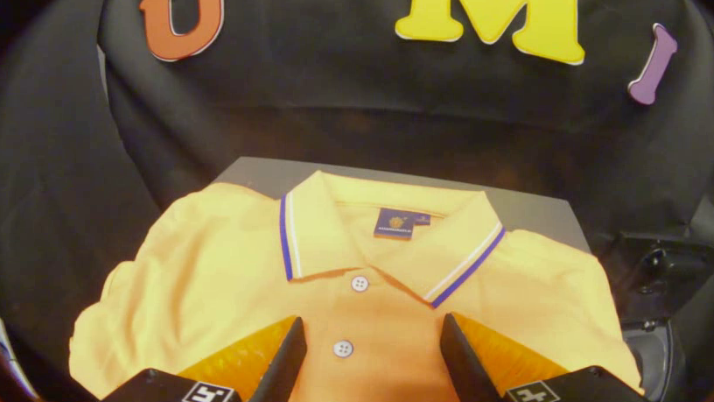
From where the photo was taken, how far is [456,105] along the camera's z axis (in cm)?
51.0

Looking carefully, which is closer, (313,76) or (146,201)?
(313,76)

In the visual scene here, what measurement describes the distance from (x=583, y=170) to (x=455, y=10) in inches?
20.07

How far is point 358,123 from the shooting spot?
58.9cm

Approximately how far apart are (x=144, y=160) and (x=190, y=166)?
0.205m

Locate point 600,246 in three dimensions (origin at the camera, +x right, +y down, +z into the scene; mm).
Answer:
(752, 150, 615)

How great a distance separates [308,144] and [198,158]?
0.376 metres

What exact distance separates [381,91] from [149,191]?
86.5cm

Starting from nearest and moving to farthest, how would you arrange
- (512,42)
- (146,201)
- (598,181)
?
(512,42)
(598,181)
(146,201)

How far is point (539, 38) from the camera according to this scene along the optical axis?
35.3cm

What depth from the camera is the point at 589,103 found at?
41.5 centimetres

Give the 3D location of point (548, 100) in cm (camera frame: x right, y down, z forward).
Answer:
(38.6, -24.8, 44.6)

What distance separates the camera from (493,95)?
0.476 metres

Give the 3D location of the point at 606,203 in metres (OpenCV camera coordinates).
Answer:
(0.678, -0.005, 0.541)

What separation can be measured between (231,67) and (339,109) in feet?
0.969

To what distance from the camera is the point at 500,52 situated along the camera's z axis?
1.342 ft

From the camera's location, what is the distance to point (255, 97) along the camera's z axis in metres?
0.589

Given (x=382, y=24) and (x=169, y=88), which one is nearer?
(x=382, y=24)

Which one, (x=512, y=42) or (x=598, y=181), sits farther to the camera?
(x=598, y=181)

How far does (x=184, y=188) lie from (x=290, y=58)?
0.596 metres

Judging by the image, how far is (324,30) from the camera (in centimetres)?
45.3

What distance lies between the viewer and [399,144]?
59.6cm

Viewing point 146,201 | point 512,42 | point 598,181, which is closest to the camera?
point 512,42
